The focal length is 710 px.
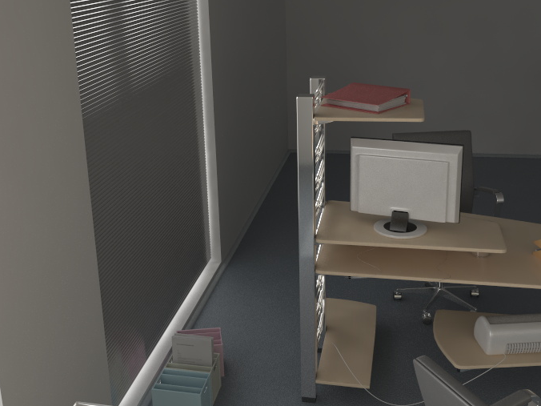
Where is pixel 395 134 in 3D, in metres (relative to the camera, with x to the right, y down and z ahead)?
(0.78, -0.44, 4.52)

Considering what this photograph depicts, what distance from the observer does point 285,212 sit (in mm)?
6213

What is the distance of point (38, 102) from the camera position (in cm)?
243

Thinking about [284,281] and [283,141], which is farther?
[283,141]

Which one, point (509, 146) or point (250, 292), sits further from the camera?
point (509, 146)

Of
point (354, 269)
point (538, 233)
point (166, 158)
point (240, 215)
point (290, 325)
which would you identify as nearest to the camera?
point (354, 269)

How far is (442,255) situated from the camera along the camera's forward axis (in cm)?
354

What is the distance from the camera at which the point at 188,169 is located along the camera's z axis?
14.7ft

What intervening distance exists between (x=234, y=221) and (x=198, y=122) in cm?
112

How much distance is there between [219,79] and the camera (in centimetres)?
489

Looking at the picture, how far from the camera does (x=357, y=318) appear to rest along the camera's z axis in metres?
4.18

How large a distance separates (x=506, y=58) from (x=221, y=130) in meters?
3.68

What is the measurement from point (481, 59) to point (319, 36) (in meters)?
1.66

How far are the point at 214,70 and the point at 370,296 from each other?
1814 millimetres

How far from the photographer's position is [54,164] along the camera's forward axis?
101 inches

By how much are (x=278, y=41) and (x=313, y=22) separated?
1.85 feet

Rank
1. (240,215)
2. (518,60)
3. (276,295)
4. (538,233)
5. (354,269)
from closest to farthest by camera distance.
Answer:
(354,269) < (538,233) < (276,295) < (240,215) < (518,60)

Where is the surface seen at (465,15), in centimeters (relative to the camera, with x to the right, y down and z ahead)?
(195, -189, 721)

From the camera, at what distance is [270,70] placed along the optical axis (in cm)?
675

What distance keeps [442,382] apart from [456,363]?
5.10 feet

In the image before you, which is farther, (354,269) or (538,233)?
(538,233)

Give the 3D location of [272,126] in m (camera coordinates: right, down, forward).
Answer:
(0.02, -0.76, 6.98)

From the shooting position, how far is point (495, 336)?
3481 millimetres
